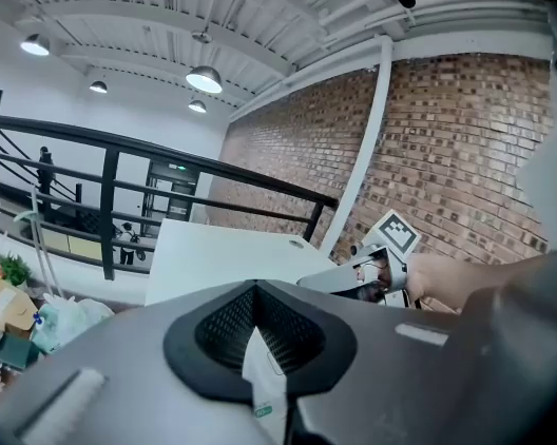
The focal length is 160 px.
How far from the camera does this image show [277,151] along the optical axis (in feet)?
7.338

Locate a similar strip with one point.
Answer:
(267,385)

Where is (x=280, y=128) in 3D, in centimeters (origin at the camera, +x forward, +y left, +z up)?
(227.5, -5.8, 148.8)

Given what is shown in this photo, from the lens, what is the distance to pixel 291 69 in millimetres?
2046

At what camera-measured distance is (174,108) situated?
3780mm

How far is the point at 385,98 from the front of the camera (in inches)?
35.18

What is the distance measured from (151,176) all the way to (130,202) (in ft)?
4.171

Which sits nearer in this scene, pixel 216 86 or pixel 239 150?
pixel 216 86

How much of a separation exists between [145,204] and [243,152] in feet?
15.546

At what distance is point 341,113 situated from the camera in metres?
1.369

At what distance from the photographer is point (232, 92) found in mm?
3333

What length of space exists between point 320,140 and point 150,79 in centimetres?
593.6

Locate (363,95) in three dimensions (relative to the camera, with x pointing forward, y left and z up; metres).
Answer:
(1.158, -0.840, 1.146)

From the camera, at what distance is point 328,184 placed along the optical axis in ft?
4.804

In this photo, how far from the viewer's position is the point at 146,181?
4394 mm

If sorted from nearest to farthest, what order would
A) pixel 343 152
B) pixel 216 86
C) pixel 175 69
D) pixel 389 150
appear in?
1. pixel 389 150
2. pixel 343 152
3. pixel 216 86
4. pixel 175 69

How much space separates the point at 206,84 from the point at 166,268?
7.741ft

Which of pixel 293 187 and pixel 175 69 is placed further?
pixel 175 69
